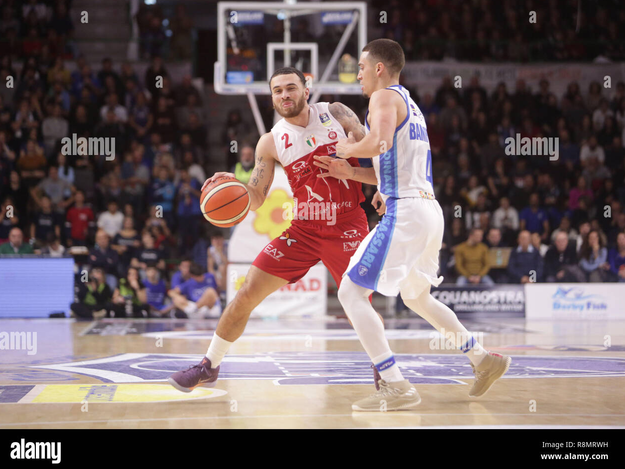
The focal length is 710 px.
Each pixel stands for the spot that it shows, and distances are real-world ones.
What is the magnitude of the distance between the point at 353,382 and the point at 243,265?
675cm

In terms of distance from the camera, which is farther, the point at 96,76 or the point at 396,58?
the point at 96,76

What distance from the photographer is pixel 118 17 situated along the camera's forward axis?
1816 cm

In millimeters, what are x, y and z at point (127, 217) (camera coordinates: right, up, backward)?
(-3349, 307, -12852)

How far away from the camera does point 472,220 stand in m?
13.7

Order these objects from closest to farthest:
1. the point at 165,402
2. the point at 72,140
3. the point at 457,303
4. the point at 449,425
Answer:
the point at 449,425
the point at 165,402
the point at 457,303
the point at 72,140

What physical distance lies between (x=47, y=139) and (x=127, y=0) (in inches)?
216

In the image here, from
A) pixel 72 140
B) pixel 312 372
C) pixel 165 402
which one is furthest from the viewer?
pixel 72 140

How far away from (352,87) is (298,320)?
3892 millimetres

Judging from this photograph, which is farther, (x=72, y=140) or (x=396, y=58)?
(x=72, y=140)

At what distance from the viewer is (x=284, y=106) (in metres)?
5.05

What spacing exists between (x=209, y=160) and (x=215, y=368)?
12137 millimetres

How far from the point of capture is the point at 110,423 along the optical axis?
3.77m

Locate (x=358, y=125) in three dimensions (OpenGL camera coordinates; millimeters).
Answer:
(338, 803, -5233)

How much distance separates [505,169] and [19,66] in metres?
10.8

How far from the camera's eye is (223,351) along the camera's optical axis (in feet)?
16.3

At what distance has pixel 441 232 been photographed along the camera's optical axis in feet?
14.9

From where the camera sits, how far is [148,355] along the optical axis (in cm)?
696

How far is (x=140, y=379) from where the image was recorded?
5423 mm

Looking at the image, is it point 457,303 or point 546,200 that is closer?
point 457,303

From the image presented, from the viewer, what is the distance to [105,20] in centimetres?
1803

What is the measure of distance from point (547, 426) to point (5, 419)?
2.91m

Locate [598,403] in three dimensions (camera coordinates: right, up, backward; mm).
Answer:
(1787, -1058, -4445)
